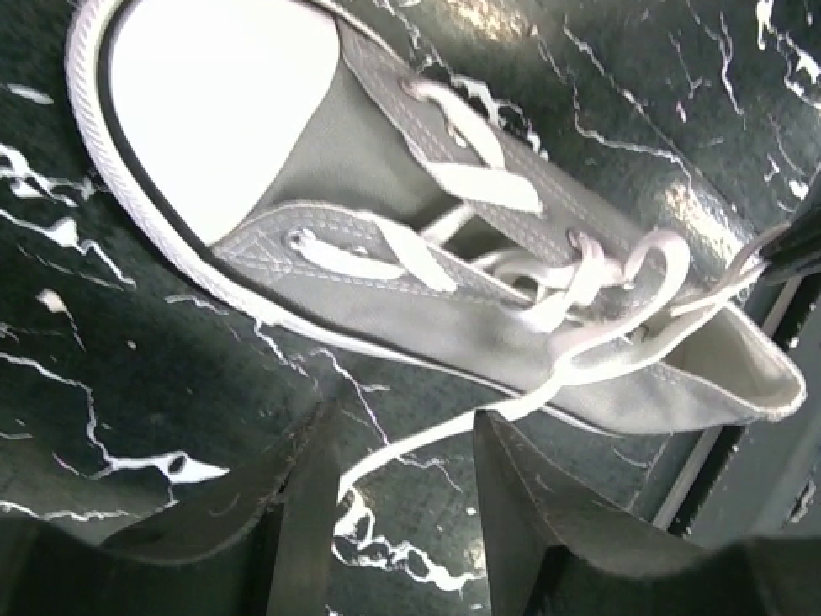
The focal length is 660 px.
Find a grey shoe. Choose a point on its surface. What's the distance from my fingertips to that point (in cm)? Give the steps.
Where the fingertips would meet: at (411, 423), depth ≈ 14.9 cm
Grey shoe: at (322, 184), depth ≈ 18.0 cm
Ahead = object depth - fingertip depth = 18.0 - 14.9 = 3.1 cm
Right of the fingertips ≈ -2.5 cm
Down from the fingertips ≈ -6.1 cm
Distance = √(ahead² + right² + down²) = √(3.1² + (-2.5)² + (-6.1)²) = 7.3 cm
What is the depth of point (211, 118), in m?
0.166
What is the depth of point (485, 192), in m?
0.182
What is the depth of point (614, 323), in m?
0.188
